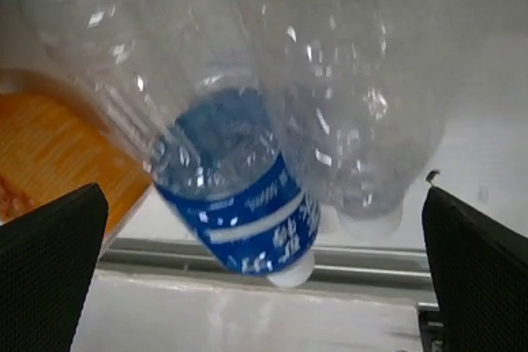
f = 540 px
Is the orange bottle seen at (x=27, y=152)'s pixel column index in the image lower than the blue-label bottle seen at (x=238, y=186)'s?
Yes

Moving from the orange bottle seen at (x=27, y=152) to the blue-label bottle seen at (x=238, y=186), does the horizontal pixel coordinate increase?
Yes

